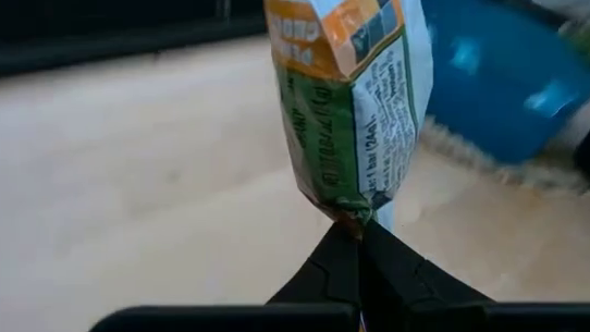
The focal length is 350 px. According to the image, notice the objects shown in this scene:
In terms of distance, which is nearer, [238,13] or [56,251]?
[56,251]

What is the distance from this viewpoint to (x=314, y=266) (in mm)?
72

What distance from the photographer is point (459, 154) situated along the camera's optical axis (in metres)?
0.318

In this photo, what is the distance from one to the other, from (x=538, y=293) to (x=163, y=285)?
9.68 inches

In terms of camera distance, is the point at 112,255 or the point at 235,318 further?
the point at 112,255

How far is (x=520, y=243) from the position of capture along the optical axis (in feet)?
0.840

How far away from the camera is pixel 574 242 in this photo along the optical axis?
0.855ft

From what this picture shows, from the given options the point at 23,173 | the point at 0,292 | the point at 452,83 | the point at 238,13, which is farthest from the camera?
the point at 238,13

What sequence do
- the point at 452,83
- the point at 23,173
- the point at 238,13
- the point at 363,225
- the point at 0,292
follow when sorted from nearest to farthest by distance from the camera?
1. the point at 363,225
2. the point at 0,292
3. the point at 23,173
4. the point at 452,83
5. the point at 238,13

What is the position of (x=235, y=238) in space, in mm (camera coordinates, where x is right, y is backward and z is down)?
(-40, -242, 49)

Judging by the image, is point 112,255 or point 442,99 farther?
point 442,99

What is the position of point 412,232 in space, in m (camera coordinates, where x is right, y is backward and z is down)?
(0.087, -0.256, 0.049)

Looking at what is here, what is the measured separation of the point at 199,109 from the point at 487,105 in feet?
0.870

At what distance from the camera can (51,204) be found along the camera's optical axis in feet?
0.817

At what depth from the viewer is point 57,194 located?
255 mm

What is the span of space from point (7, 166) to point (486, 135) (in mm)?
399

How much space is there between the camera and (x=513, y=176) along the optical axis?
304mm

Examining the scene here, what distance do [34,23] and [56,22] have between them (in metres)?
0.018

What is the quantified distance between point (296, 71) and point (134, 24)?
0.416 m

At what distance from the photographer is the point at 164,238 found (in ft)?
0.780

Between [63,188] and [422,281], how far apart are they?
271 millimetres

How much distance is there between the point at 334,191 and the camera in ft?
0.280

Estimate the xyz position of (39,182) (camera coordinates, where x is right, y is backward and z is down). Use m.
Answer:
(-0.181, -0.261, 0.012)
